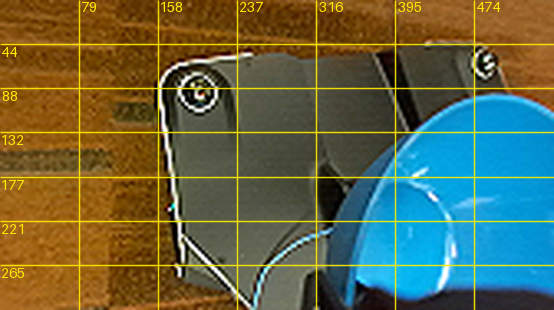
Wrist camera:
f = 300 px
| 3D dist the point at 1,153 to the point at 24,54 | 21 centimeters |
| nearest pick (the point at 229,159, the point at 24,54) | The point at 229,159 |
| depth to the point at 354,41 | 86 centimeters |
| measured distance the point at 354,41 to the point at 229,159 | 62 centimeters |
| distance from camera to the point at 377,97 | 57 centimeters |
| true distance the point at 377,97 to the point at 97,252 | 65 centimeters |
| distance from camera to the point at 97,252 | 63 centimeters |
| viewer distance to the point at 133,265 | 64 centimeters |
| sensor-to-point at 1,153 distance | 61 centimeters |
